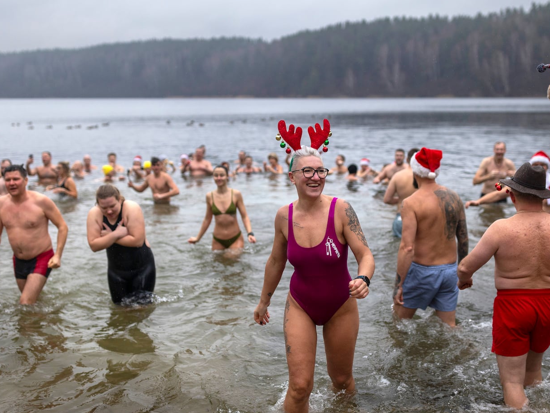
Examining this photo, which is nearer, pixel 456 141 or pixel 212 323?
pixel 212 323

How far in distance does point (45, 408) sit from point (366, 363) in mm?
3013

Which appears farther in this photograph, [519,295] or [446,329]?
[446,329]

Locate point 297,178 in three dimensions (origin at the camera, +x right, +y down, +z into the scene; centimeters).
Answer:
(16, -20, 380)

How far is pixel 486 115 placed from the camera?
221 ft

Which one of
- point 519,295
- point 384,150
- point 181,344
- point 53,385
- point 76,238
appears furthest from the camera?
point 384,150

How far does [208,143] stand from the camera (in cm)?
4068

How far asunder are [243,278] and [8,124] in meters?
71.4

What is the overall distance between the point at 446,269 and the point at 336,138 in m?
38.2

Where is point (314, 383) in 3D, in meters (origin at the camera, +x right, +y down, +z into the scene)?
(0.36, 1.62, 4.83)

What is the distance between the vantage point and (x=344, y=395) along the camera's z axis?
4378 mm

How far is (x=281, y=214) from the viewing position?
390cm

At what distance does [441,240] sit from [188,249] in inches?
225

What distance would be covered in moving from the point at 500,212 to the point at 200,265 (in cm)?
723

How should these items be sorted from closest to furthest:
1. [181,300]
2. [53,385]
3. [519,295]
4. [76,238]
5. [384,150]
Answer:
1. [519,295]
2. [53,385]
3. [181,300]
4. [76,238]
5. [384,150]

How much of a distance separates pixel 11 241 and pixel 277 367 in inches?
138

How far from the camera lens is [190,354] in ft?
18.6

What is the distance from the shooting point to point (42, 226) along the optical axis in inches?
249

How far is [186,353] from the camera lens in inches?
223

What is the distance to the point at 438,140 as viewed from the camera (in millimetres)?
37672

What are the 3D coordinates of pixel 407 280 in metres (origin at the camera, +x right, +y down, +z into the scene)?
(1.36, 0.76, 5.38)

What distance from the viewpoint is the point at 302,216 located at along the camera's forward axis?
3849 mm

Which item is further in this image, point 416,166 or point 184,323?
point 184,323
